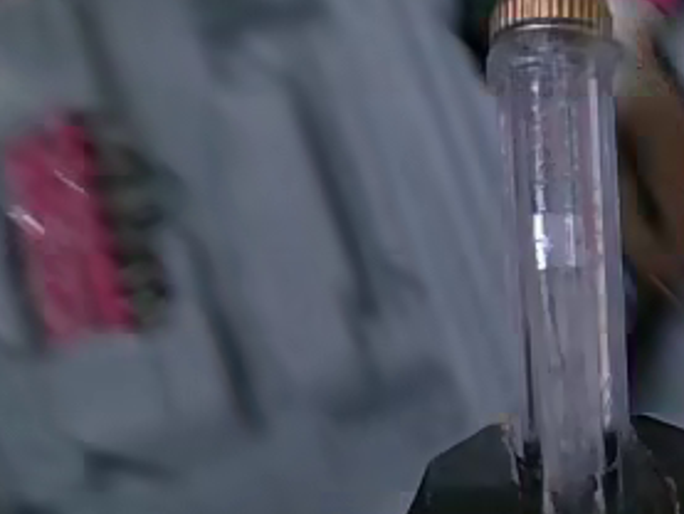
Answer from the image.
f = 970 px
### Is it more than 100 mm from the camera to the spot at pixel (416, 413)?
Yep.

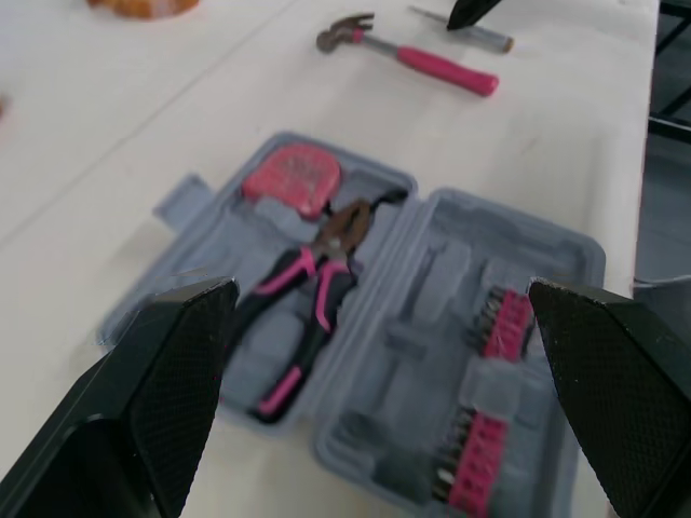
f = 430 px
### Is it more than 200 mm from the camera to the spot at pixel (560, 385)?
Nope.

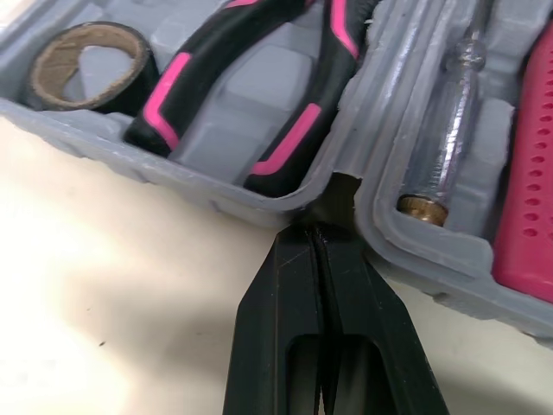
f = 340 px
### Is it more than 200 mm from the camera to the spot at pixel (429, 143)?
Nope.

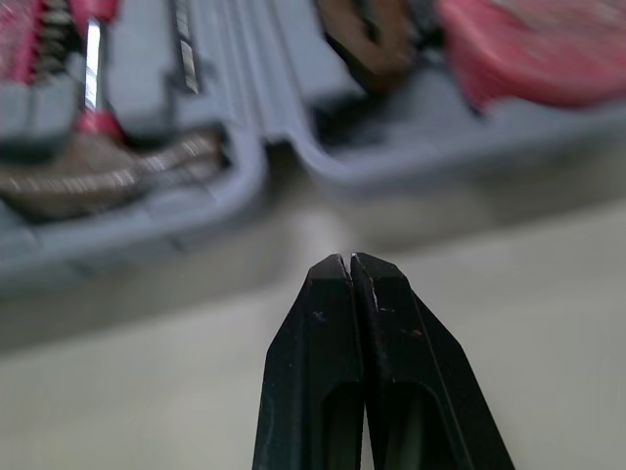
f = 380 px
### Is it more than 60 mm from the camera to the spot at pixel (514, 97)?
Yep.

